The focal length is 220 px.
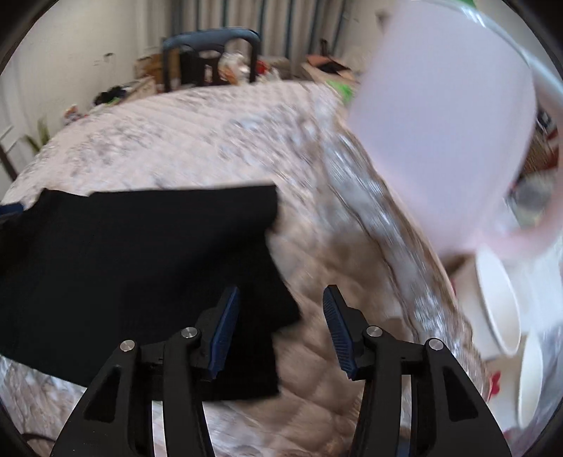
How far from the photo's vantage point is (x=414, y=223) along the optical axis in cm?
10.3

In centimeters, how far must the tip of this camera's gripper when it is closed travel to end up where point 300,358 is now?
4.2

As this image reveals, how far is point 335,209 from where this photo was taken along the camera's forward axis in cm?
15.6

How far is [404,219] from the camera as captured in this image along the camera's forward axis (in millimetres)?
105

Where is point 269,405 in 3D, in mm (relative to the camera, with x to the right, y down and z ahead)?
(-6, 102, 102)

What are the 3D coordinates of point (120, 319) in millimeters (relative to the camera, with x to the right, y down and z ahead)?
(-115, 60, 118)

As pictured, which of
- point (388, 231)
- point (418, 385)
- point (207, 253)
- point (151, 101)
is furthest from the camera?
point (151, 101)

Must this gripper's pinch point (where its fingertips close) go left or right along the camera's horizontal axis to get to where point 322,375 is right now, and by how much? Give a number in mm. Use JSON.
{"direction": "right", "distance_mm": 26}

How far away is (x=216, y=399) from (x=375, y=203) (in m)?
0.15

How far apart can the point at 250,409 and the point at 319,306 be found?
0.08 m

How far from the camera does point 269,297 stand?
0.14m

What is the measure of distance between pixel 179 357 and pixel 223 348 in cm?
2.3

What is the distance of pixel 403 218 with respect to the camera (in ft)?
0.35

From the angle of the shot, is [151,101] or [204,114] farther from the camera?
[151,101]

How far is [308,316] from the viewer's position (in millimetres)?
138

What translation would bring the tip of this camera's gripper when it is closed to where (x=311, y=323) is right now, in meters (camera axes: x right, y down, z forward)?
(0.020, 0.021, 0.006)

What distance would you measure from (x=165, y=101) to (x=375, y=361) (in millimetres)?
548

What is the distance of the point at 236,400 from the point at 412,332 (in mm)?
113

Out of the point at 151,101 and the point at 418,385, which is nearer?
the point at 418,385

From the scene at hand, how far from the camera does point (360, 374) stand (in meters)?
0.06

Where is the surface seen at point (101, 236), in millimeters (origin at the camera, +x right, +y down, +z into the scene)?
(-170, 0, 156)

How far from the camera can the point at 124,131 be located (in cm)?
28.7

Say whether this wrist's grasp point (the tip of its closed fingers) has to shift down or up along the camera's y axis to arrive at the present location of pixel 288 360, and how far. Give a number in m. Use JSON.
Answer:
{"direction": "down", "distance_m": 0.041}

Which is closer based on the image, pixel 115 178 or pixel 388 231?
pixel 388 231

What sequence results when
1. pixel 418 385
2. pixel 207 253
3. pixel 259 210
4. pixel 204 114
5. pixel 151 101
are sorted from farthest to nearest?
pixel 151 101 → pixel 204 114 → pixel 259 210 → pixel 207 253 → pixel 418 385

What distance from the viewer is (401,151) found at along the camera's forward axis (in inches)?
4.48

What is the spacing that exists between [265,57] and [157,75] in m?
1.73
